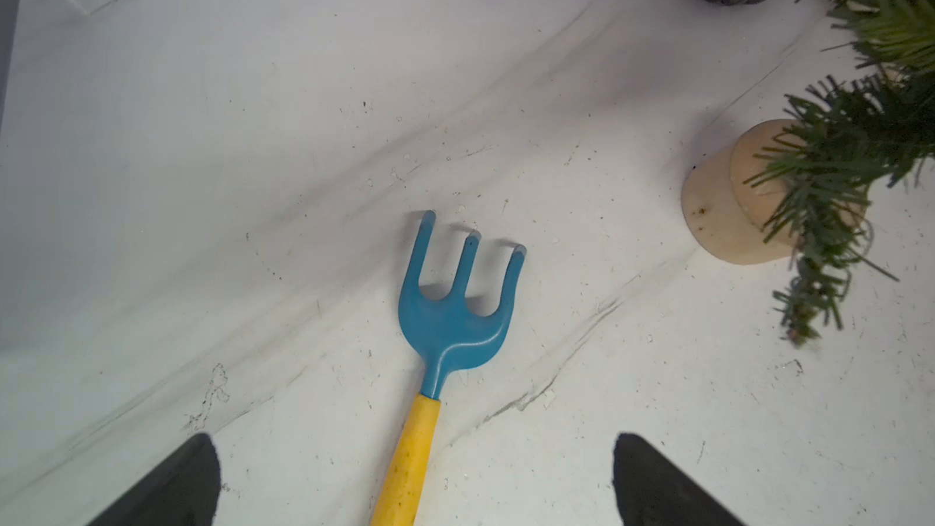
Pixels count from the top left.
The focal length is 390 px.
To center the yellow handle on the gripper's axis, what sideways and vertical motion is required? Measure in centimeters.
Left 1.4 centimetres, then down 14.4 centimetres.
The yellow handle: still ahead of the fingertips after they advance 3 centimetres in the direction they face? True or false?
True.
